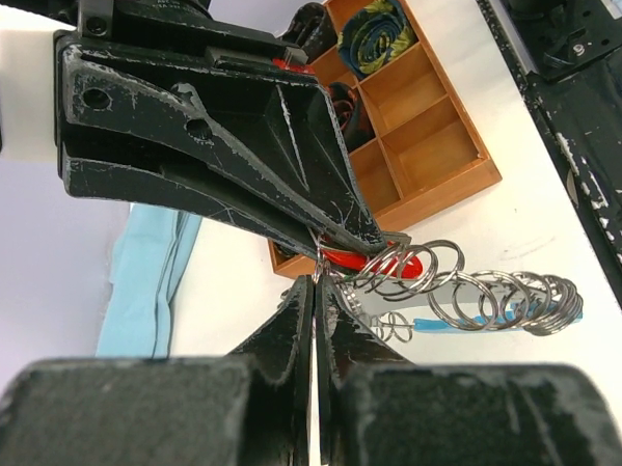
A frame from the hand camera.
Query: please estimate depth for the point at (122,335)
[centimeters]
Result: 65.1 centimetres
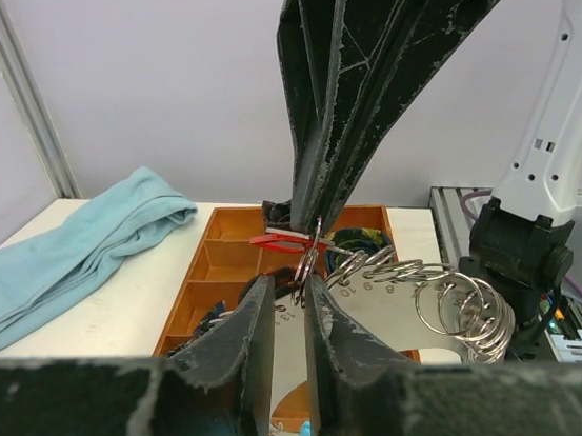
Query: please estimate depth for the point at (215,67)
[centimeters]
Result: 68.4 centimetres
